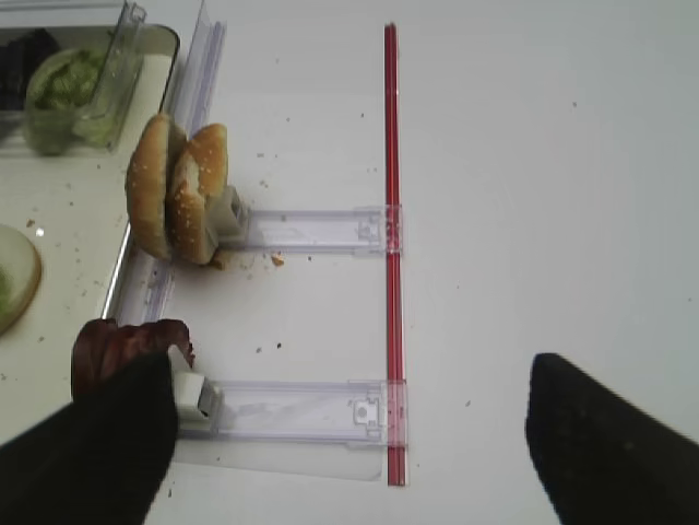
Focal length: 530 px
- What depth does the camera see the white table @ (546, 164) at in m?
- 0.422 m
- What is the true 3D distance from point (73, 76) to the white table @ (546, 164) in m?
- 0.392 m
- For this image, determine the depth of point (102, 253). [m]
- 0.389 m
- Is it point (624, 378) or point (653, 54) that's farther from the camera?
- point (653, 54)
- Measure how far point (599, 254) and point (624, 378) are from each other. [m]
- 0.089 m
